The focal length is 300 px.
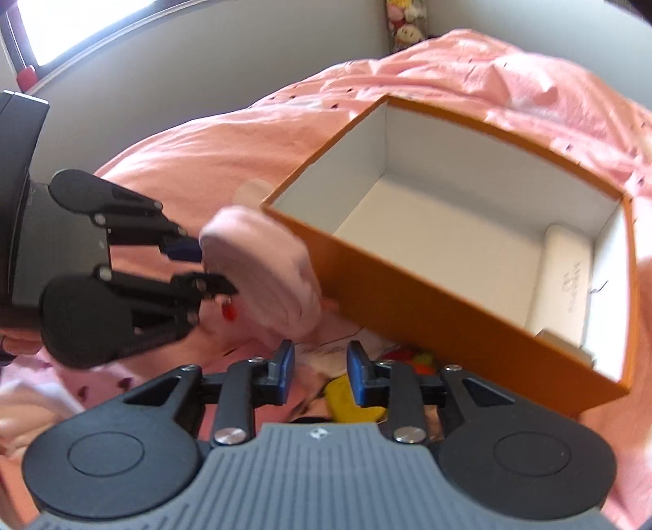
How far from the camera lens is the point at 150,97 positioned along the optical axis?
3.193 ft

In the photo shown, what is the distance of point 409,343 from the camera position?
23.6 cm

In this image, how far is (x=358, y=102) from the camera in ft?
1.470

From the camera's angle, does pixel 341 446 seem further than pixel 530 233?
No

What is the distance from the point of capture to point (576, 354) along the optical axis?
172 mm

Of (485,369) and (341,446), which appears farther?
(485,369)

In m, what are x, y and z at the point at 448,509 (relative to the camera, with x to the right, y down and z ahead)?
(0.021, 0.038, 0.036)

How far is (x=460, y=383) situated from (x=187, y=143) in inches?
13.15

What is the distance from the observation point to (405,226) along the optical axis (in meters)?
0.335

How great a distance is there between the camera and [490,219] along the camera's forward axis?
12.71 inches

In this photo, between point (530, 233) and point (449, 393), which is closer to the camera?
point (449, 393)

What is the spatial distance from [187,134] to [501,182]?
36.2cm

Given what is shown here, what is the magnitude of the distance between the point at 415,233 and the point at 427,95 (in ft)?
1.166

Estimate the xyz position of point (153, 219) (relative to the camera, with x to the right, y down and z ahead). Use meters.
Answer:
(-0.115, -0.038, 0.183)

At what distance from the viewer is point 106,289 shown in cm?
12.1

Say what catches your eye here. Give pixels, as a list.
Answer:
- white glasses case [570, 277]

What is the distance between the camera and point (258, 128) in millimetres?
328

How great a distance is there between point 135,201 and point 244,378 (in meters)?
0.160
